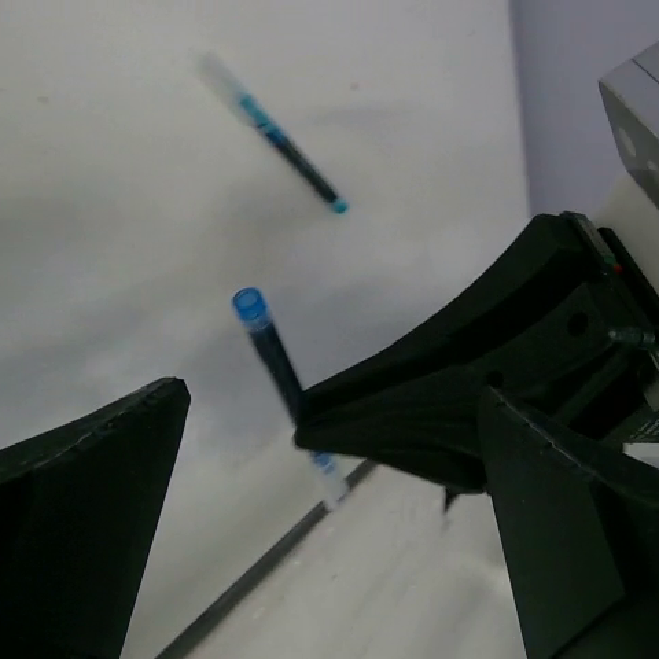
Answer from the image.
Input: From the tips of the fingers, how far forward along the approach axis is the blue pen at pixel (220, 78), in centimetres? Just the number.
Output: 22.5
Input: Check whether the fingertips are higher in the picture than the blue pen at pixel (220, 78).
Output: no
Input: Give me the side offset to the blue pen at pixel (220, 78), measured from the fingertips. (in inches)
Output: left 2.8
